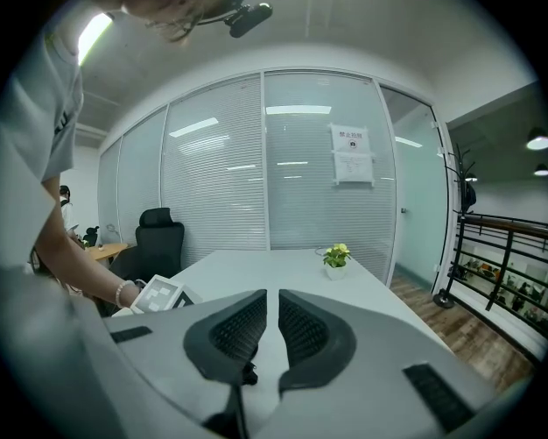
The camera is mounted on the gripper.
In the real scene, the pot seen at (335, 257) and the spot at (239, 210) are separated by 74 centimeters, point to point.
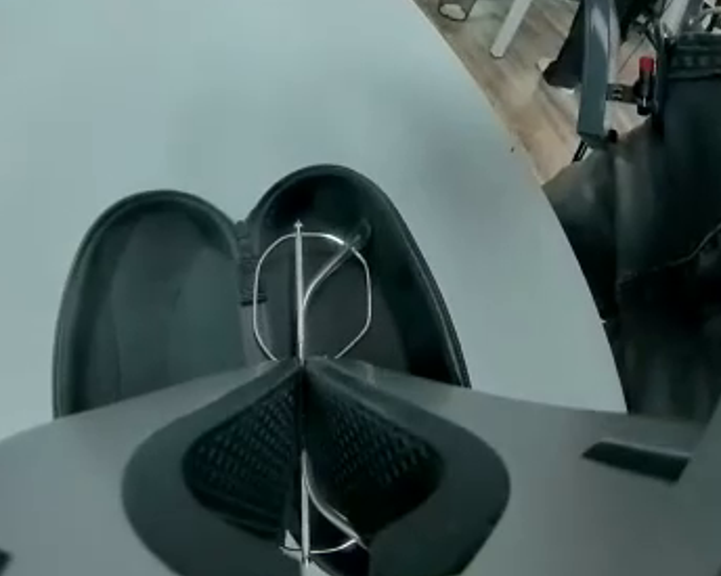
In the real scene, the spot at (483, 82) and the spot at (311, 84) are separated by 155 centimeters, point to point.
